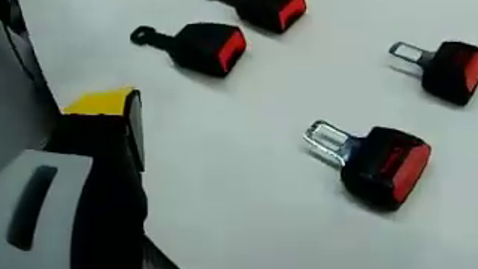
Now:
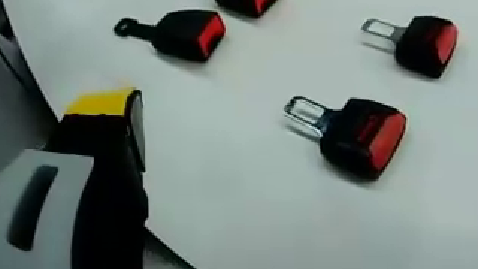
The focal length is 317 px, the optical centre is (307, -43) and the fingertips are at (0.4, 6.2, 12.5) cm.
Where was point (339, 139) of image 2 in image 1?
[362, 169]
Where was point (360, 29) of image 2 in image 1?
[387, 51]
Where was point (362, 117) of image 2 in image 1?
[386, 147]
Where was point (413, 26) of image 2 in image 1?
[441, 51]
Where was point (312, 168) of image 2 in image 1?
[330, 194]
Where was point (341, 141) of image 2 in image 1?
[364, 172]
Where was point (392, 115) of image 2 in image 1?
[416, 147]
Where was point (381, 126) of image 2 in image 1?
[405, 157]
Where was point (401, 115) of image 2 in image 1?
[426, 146]
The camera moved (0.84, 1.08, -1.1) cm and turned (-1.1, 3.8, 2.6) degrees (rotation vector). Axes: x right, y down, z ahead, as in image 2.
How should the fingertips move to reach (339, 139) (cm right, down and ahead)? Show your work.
Match in image 1: (362, 169)
Lens distortion: too large to triangulate
Depth by eye ≈ 18.3 cm
Right of the camera ≈ 2.1 cm
Down from the camera ≈ 12.1 cm
From the fingertips = (right, down, depth) − fingertips = (2.1, 12.1, 18.3) − (0.4, 6.2, 12.5) = (1.7, 5.9, 5.8) cm
Between the fingers? no
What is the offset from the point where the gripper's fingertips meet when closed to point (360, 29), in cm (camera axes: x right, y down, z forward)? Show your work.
Match in image 1: (387, 51)
Lens distortion: too large to triangulate
Depth by eye ≈ 31.9 cm
Right of the camera ≈ 5.5 cm
Down from the camera ≈ 7.5 cm
From the fingertips = (right, down, depth) − fingertips = (5.5, 7.5, 31.9) − (0.4, 6.2, 12.5) = (5.1, 1.3, 19.4) cm
Between the fingers? no
